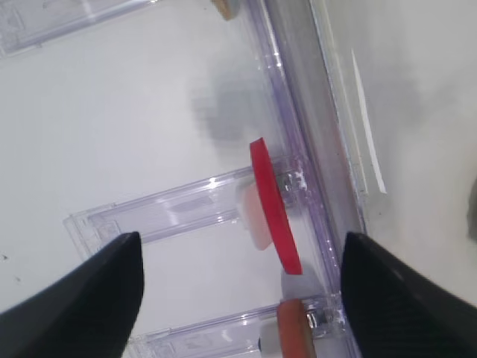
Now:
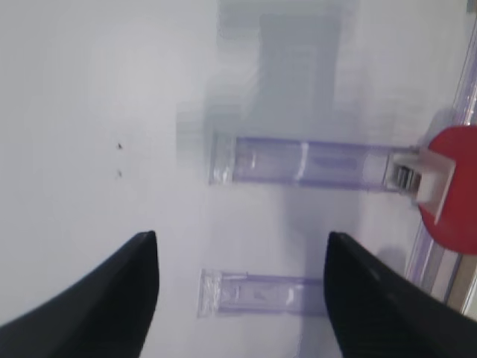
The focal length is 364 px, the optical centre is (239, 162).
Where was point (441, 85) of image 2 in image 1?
[255, 98]
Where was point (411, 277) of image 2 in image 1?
[332, 284]
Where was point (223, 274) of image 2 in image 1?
[150, 336]
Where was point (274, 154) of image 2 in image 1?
[135, 218]
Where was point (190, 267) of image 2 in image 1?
hidden
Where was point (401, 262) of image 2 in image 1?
[313, 273]
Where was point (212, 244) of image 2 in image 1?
hidden
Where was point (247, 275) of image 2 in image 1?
[170, 331]
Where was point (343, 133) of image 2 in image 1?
[187, 177]
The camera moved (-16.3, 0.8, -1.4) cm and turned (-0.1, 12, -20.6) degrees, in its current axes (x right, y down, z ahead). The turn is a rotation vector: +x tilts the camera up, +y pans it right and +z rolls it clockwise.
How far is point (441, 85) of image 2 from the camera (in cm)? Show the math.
Match in image 1: (255, 98)
Lens distortion: small
Without the rotation = (255, 98) rotated by (0.1, -12, 20.6) degrees = (202, 93)
Shift in x = 202 - 441 = -239 px
Pixels from centre = 202 - 239 = -37 px
Depth = (focal length * move right - pixels from centre * move ahead) / shift = (364 * (-16.3) - (-37) * (-1.4)) / (-239) = (-5933.2 - 51.8) / (-239) = -5985 / (-239) = 25.0 cm
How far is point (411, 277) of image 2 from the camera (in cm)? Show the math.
Match in image 1: (332, 284)
Lens distortion: small
Without the rotation = (332, 284) rotated by (0.1, -12, 20.6) degrees = (208, 292)
Shift in x = 208 - 411 = -203 px
Pixels from centre = 208 - 239 = -31 px
Depth = (focal length * move right - pixels from centre * move ahead) / shift = (364 * (-16.3) - (-31) * (-1.4)) / (-203) = (-5933.2 - 43.4) / (-203) = -5976.6 / (-203) = 29.4 cm
